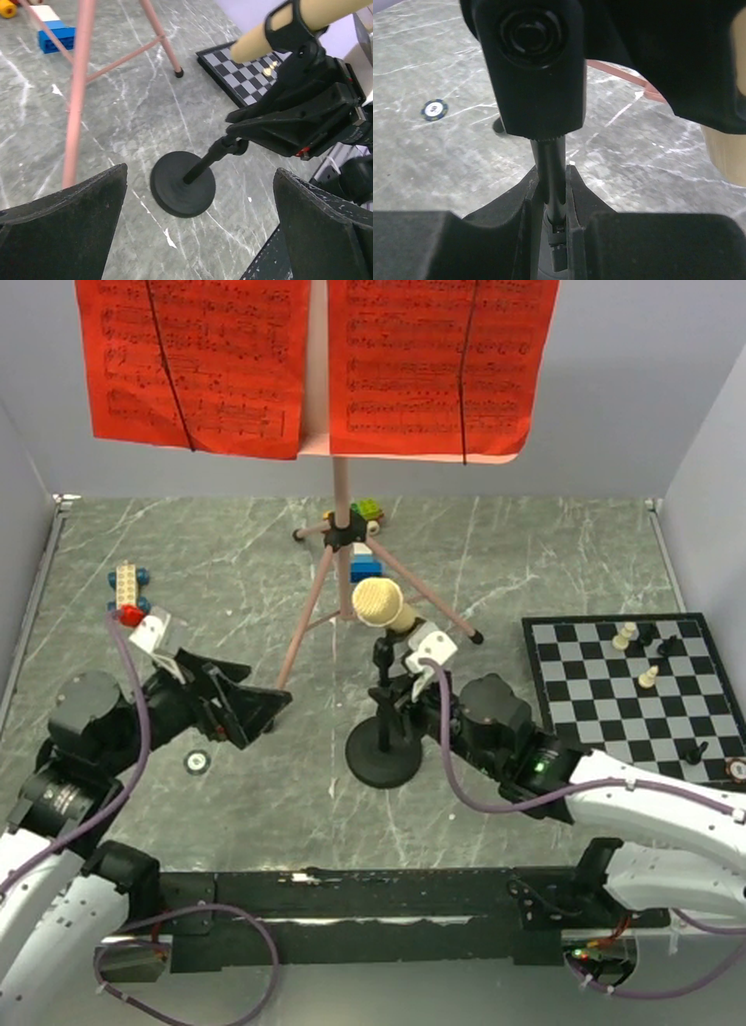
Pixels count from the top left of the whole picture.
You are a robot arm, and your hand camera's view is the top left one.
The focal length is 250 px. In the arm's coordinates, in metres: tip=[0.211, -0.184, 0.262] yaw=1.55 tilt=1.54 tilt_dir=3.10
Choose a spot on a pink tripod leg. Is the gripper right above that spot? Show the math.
Pink tripod leg: at (77, 87)
Spot straight below the gripper: (116, 256)
Gap right in the picture ≈ -0.098 m
Gap up in the picture ≈ 0.122 m
Picture right, in the arm's axes = (cos(yaw), sin(yaw)) = (cos(1.55), sin(1.55)) = (0.021, 1.000)
Picture up, in the arm's axes = (-sin(yaw), cos(yaw)) = (-1.000, 0.021)
Move = gap right · picture right + gap up · picture up = -0.098 · (0.021, 1.000) + 0.122 · (-1.000, 0.021) = (-0.124, -0.095) m
New position = tip + move = (0.211, -0.184) + (-0.124, -0.095) = (0.087, -0.279) m
Length of the move = √((-0.124)² + (-0.095)²) = 0.156 m
Lined up (within 0.02 m)? 0.156 ≥ 0.02, so no
